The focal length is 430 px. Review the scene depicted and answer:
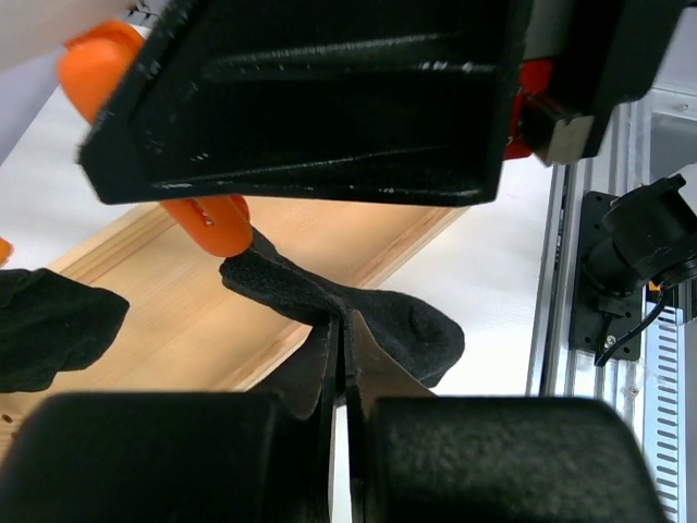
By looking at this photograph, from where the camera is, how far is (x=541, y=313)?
18.41 inches

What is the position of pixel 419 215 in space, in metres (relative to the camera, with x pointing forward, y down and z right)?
(0.512, -0.060, 0.084)

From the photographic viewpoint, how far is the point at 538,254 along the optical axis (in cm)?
49.5

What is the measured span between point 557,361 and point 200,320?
0.387 meters

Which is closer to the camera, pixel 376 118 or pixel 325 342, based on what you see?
pixel 376 118

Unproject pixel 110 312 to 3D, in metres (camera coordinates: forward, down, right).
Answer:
(0.288, 0.032, -0.164)

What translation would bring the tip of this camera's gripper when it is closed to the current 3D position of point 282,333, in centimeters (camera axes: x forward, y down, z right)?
(27.0, 4.8, -6.5)

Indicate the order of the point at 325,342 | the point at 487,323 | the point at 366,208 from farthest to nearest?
the point at 366,208 > the point at 487,323 > the point at 325,342

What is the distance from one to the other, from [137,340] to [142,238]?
11.9 centimetres

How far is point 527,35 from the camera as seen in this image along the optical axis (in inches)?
2.72

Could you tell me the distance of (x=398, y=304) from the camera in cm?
19.6

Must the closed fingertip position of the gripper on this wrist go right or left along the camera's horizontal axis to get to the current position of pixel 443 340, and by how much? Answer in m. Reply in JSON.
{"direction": "right", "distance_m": 0.045}

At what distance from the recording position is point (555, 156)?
3.00 inches

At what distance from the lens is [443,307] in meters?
0.473

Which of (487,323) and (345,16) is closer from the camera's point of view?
(345,16)

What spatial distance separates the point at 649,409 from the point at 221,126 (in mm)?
510

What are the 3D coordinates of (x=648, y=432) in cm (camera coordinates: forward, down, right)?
(41.9, 16.6, 29.8)

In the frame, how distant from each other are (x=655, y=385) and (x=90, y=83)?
534mm

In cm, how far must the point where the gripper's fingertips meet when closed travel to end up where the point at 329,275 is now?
33.7

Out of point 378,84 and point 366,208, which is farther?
point 366,208

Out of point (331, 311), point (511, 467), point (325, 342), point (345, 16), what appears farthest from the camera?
point (331, 311)

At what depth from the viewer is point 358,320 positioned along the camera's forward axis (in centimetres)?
12.8

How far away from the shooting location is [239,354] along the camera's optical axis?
452mm

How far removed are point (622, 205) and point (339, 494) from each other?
0.380m

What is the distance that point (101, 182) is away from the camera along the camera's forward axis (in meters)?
0.081

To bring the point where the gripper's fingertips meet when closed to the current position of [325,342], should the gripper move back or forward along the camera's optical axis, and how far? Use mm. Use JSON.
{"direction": "back", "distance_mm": 42}

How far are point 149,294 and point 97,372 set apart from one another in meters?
0.096
